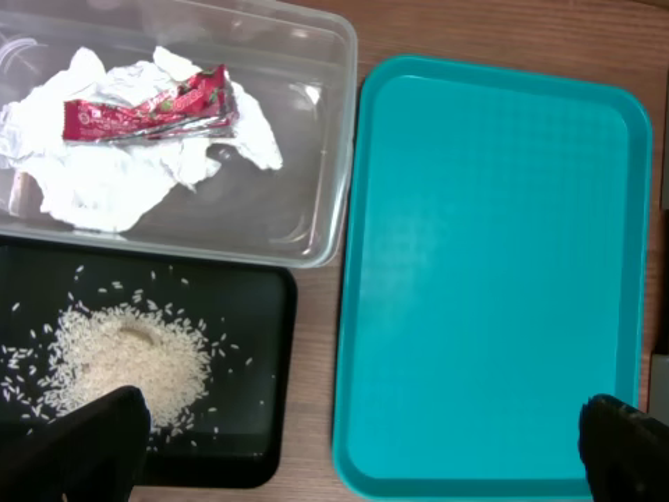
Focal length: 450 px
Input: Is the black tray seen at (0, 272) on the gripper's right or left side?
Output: Left, that's it.
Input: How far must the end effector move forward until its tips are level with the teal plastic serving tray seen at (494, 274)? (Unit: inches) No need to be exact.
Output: 13in in the pointing direction.
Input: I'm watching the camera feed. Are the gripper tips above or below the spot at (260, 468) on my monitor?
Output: In the frame, the gripper tips are above the spot at (260, 468).
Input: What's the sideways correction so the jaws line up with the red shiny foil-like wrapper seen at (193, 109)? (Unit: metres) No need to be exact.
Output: About 0.14m to the left, I think.
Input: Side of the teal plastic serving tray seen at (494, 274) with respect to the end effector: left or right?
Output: The teal plastic serving tray seen at (494, 274)? right.
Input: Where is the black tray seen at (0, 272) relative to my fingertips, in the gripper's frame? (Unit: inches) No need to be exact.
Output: Move the gripper 12in to the left, 4in down and 10in forward.
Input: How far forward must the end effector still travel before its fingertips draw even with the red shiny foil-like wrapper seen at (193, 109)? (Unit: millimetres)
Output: Roughly 306mm ahead of the tips.
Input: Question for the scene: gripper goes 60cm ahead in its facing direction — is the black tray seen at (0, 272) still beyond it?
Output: No
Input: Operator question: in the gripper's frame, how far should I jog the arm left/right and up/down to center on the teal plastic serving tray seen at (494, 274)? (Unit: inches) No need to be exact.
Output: Shift 5in to the right and 6in down.
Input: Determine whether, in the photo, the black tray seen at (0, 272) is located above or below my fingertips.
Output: The black tray seen at (0, 272) appears above the fingertips in the photo.
